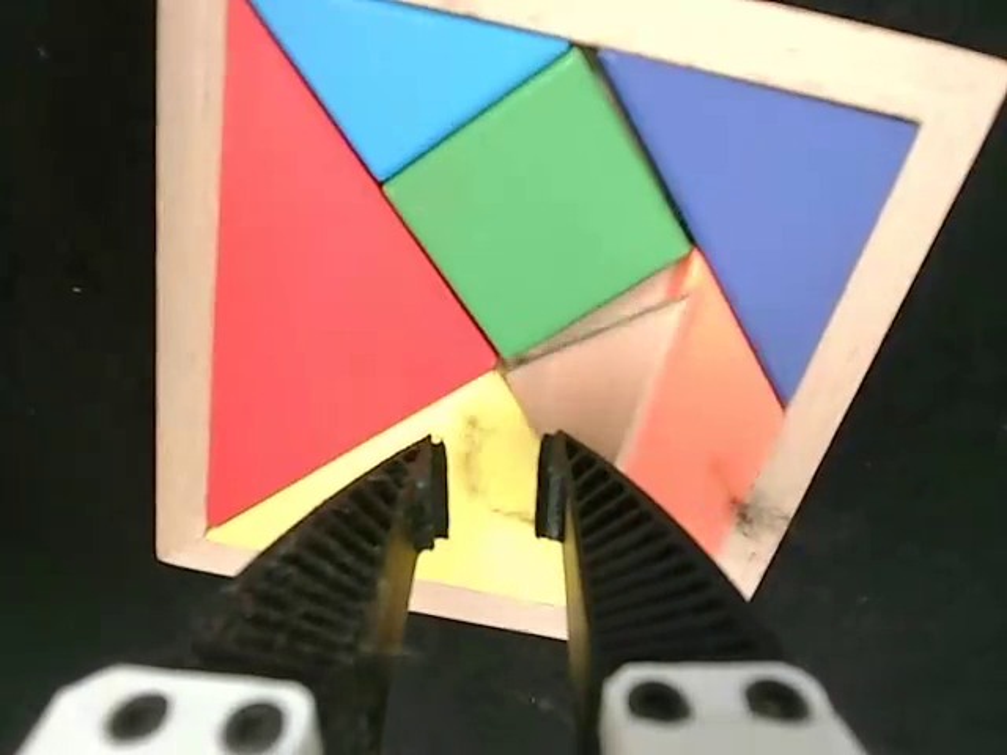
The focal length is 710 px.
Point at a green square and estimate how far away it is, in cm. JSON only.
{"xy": [537, 222], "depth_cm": 12.3}
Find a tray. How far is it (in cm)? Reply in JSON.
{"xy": [472, 596], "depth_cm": 16.0}
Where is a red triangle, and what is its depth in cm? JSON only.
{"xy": [315, 299], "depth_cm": 13.1}
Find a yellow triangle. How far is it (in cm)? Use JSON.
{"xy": [490, 526], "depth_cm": 15.2}
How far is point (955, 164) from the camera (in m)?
0.121
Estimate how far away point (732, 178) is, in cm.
12.2
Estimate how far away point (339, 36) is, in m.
0.114
